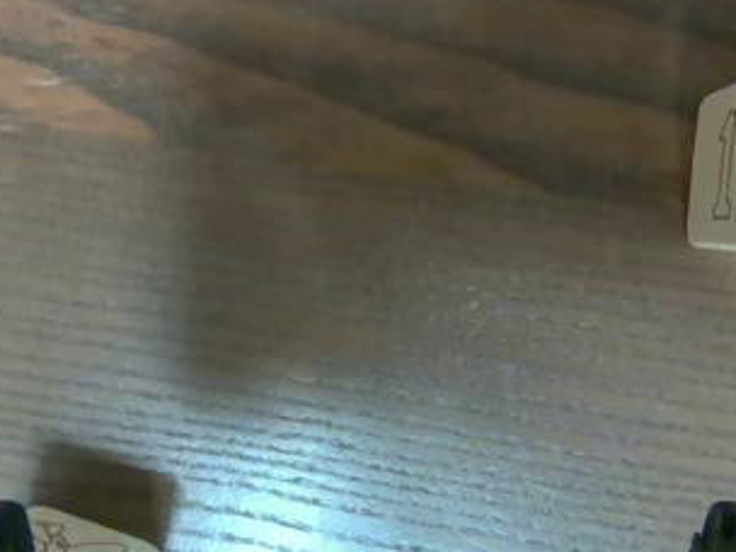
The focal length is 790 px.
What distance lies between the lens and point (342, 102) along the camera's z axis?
0.16 meters

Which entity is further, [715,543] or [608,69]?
[608,69]

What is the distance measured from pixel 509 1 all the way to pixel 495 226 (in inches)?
1.73

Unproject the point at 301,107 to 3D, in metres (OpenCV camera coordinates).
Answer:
(-0.013, -0.033, 0.156)

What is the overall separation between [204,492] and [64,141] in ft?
0.25

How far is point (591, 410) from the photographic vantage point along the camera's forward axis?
158mm

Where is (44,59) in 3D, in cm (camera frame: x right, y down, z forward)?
(-6.5, -4.4, 15.7)

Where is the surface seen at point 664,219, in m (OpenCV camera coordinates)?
(0.058, -0.011, 0.155)

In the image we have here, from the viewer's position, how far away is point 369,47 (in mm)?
155

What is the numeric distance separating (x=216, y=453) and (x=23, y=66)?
0.09 meters

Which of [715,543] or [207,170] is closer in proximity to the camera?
[715,543]

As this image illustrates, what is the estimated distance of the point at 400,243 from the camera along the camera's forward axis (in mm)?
157

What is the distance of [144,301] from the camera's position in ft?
0.52

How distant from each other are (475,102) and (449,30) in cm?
1.5

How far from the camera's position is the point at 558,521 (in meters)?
0.16

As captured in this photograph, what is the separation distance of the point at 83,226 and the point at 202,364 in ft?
0.12

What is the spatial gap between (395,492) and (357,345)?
31 millimetres

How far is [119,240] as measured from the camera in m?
0.16

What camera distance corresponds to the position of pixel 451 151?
0.16 m

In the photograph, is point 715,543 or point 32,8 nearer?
point 715,543

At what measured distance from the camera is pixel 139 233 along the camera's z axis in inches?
6.25
